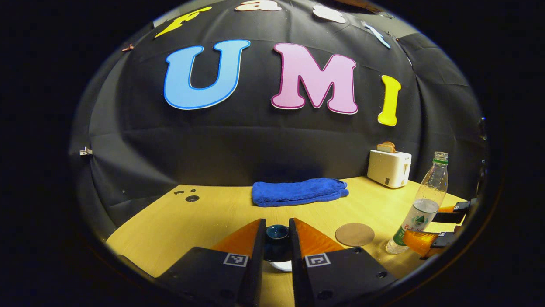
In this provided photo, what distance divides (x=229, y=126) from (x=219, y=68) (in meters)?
0.23

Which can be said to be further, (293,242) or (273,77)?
(273,77)

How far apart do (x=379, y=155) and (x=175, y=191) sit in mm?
887

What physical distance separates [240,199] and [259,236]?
14.70 inches

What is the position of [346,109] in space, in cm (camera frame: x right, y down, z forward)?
(27.8, -18.7, 44.0)

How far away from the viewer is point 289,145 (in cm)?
48.1

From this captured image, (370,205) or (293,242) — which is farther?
(370,205)

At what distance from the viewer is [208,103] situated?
381mm

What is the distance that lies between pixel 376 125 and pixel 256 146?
51.9 cm

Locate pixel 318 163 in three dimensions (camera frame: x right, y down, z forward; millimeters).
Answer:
(178, 46, 518)

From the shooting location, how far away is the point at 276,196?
1.372ft

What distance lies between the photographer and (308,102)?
1.424 ft

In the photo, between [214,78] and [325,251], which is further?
[214,78]

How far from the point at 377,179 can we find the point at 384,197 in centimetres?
16.5

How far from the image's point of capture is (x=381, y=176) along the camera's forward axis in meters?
0.45

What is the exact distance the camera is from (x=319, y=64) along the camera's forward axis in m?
0.38

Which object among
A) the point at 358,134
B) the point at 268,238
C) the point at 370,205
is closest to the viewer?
the point at 268,238

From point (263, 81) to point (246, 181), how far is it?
42.4cm

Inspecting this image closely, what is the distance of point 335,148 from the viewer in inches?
19.56

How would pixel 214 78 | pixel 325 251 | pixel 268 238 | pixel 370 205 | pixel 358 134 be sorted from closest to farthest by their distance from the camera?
pixel 325 251 → pixel 268 238 → pixel 370 205 → pixel 214 78 → pixel 358 134

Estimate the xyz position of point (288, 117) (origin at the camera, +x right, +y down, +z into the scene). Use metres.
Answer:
(0.054, -0.135, 0.446)

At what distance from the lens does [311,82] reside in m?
0.41

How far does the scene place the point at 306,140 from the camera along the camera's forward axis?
47.9 centimetres
